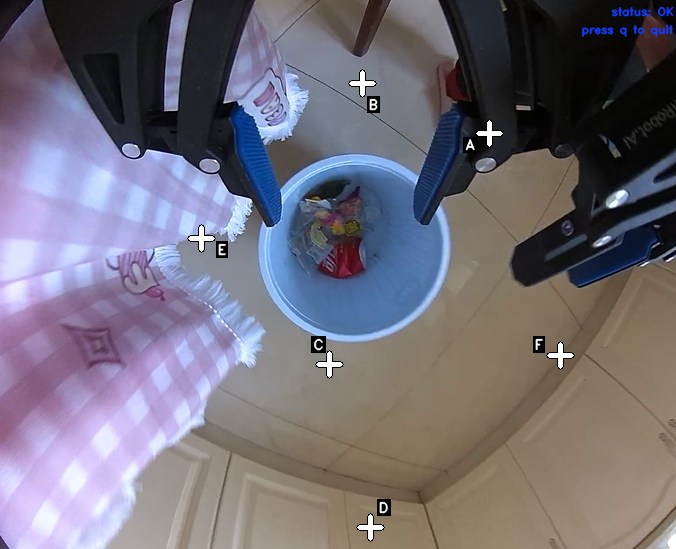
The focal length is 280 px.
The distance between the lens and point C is 691mm.
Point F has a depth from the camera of 739mm.
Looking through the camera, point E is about 580mm away.
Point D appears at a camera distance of 644mm.
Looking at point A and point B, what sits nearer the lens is point A.
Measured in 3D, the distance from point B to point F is 1033mm.
